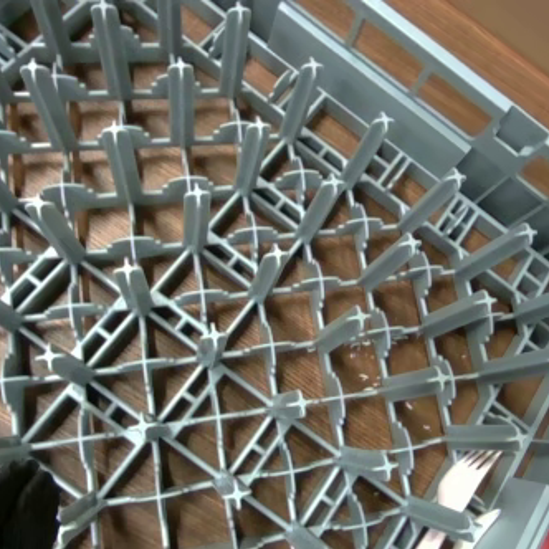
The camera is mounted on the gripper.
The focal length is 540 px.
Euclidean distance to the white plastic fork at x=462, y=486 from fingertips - 0.263 m.
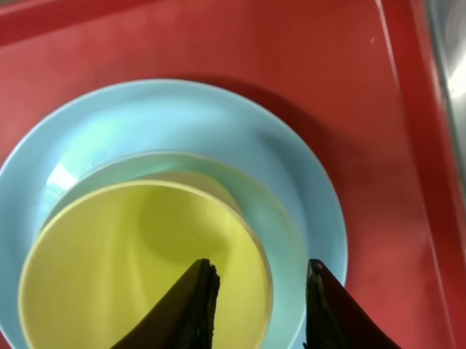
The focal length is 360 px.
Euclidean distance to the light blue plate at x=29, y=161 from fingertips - 0.153 m.
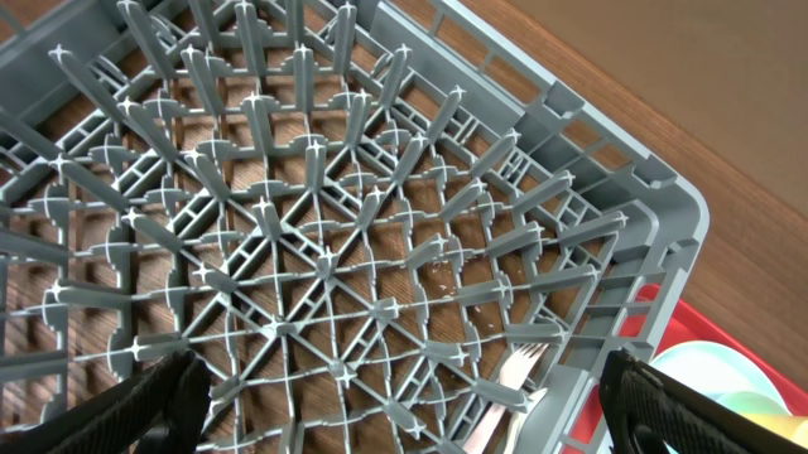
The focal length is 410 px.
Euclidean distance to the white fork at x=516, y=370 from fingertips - 0.263 m.
